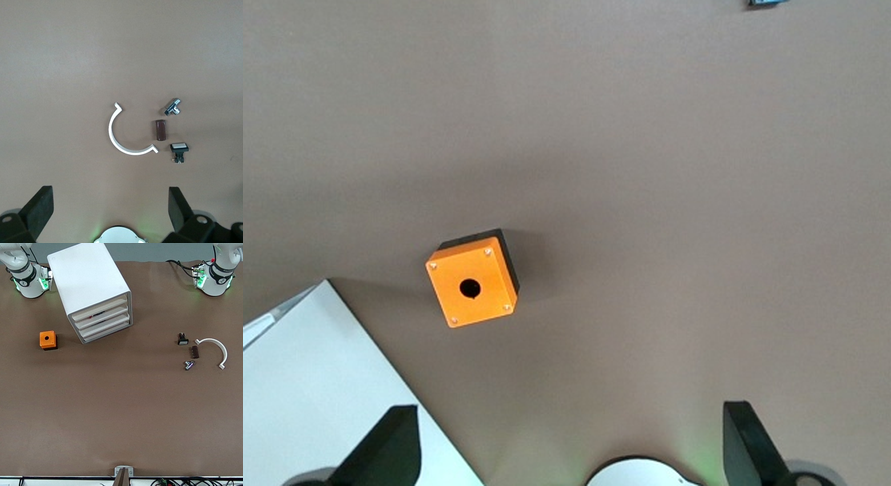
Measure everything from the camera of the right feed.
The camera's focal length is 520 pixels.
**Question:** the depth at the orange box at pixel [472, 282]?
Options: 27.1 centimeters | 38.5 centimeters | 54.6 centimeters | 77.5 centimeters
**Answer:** 54.6 centimeters

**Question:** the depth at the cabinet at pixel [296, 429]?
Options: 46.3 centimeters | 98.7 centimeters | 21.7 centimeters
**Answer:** 46.3 centimeters

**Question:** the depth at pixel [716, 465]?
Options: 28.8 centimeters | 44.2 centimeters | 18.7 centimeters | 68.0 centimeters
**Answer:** 68.0 centimeters

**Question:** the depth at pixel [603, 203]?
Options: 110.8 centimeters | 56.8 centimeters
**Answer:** 56.8 centimeters

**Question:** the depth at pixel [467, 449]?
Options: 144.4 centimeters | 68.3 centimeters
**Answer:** 68.3 centimeters

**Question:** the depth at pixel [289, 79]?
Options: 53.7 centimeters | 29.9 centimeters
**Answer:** 53.7 centimeters

